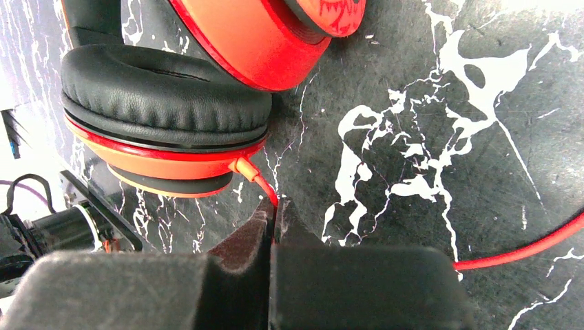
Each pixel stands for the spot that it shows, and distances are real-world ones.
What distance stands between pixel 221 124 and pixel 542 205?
11.8cm

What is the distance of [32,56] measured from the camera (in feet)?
1.182

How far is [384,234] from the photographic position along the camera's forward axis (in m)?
0.146

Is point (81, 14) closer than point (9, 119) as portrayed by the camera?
Yes

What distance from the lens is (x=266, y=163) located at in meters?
0.179

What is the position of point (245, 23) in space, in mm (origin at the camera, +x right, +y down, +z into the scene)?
(-13, -40, 82)

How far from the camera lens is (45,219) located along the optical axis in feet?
1.136

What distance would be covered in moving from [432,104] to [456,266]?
7.0cm

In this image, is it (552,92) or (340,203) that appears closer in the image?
(552,92)

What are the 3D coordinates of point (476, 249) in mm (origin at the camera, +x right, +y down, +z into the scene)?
(76, 34, 122)

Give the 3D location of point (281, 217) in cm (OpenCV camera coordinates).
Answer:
(-0.4, 1.8, 11.0)

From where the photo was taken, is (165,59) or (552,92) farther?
(165,59)

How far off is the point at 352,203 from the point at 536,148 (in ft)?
0.254

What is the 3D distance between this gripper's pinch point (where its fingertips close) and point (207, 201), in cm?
9.7

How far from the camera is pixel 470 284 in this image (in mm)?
128

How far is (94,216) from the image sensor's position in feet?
1.196

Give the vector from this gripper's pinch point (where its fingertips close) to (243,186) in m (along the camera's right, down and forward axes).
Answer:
(-0.025, -0.005, 0.048)

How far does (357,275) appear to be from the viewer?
0.104ft

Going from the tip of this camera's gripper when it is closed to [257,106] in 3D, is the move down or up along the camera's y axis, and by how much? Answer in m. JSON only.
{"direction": "up", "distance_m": 0.042}

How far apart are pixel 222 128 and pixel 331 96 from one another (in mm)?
58

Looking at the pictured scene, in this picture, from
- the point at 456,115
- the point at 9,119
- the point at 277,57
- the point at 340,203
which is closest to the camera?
the point at 277,57

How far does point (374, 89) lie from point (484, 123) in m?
0.044

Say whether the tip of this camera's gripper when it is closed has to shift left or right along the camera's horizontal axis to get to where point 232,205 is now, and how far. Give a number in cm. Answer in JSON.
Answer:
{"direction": "left", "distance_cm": 3.4}

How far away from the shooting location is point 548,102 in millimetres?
96

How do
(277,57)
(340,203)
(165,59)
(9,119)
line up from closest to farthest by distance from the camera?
1. (277,57)
2. (165,59)
3. (340,203)
4. (9,119)

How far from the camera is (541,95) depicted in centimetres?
9.6
